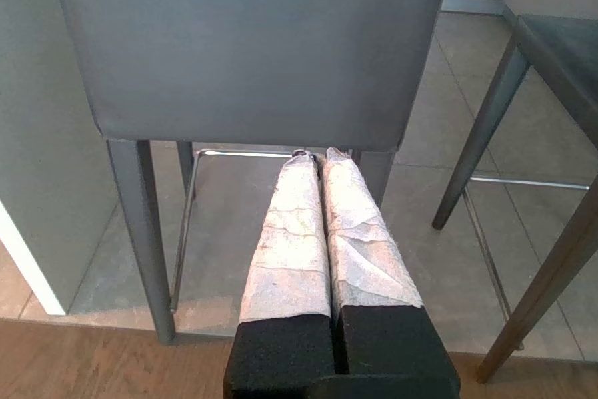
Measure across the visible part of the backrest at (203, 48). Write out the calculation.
Real span ≈ 35.0 cm
Opposite edges: (76, 48), (428, 48)
Apparent span = 428 − 76 = 352 px
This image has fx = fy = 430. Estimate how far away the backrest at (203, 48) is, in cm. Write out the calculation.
Depth = focal length × real span / apparent span = 430 × 35.0 / 352 = 42.8 cm
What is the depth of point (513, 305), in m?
0.976
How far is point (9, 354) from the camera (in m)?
0.837
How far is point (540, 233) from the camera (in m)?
1.133
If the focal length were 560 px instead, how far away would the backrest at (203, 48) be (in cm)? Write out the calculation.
Depth = focal length × real span / apparent span = 560 × 35.0 / 352 = 55.7 cm
